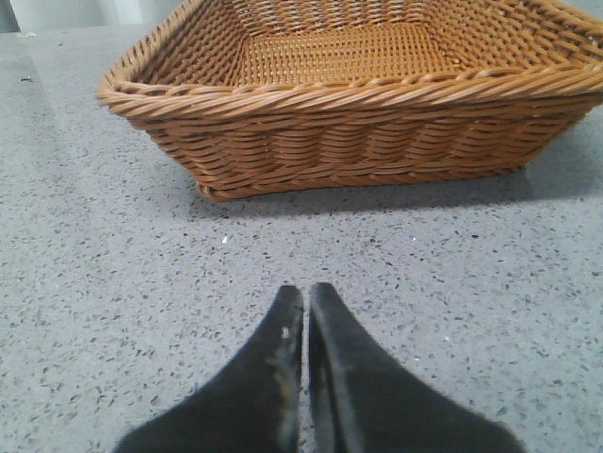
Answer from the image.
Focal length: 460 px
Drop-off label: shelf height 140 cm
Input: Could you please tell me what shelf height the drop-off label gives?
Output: The label gives a shelf height of 140 cm.
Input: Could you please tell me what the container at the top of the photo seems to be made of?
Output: It seems to be made of woven wicker.
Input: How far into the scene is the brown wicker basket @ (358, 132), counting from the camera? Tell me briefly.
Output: Close to 20 cm.
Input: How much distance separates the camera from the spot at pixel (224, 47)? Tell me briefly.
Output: Somewhere near 37 cm.
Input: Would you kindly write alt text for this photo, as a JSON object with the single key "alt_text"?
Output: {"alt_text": "A brown woven basket on a speckled grey surface, with dark gripper fingers at the bottom edge."}
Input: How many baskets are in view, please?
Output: One basket
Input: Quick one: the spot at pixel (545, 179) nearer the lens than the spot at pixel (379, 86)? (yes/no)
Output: No.
